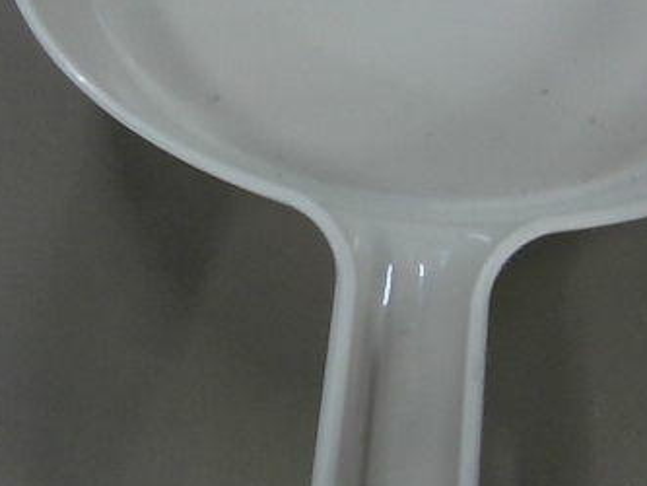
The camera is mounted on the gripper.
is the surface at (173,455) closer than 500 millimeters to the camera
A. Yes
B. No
A. Yes

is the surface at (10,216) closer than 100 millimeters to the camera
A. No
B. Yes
A. No

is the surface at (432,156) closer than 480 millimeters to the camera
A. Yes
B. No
A. Yes

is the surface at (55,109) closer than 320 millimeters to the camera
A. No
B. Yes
B. Yes

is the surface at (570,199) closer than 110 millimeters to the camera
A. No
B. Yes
A. No

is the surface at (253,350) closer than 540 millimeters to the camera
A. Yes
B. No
A. Yes

